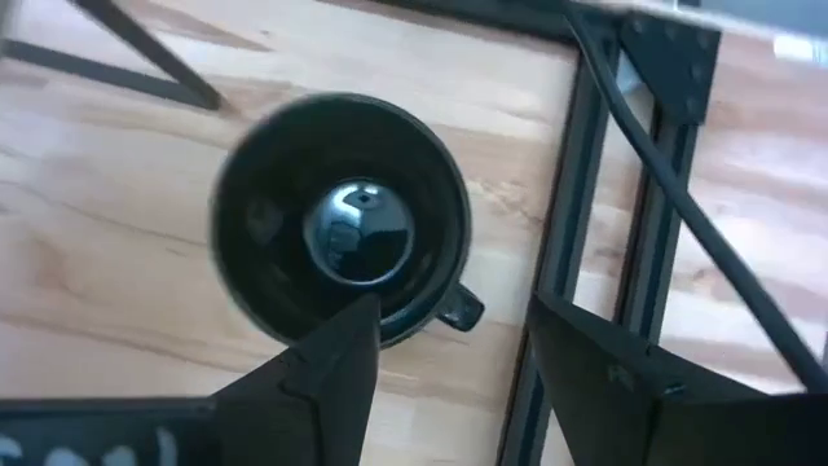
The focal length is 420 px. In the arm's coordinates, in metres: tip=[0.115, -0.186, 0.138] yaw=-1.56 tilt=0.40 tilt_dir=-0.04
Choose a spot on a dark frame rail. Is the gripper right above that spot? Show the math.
Dark frame rail: pixel (568, 246)
Where the gripper would land: (437, 286)
Gap right in the image ≈ 0.085 m
Gap up in the image ≈ 0.018 m
Image right, in the arm's axes = (cos(yaw), sin(yaw)) = (cos(-1.56), sin(-1.56)) = (0.011, -1.000)
Image up, in the arm's axes = (-sin(yaw), cos(yaw)) = (1.000, 0.011)
Move = gap right × image right + gap up × image up = 0.085 × (0.011, -1.000) + 0.018 × (1.000, 0.011) = (0.019, -0.085) m
New position = tip + move = (0.115, -0.186) + (0.019, -0.085) = (0.134, -0.271) m
Length of the move = √(0.019² + (-0.085)²) = 0.087 m
Lined up (within 0.02 m)? 0.087 ≥ 0.02, so no
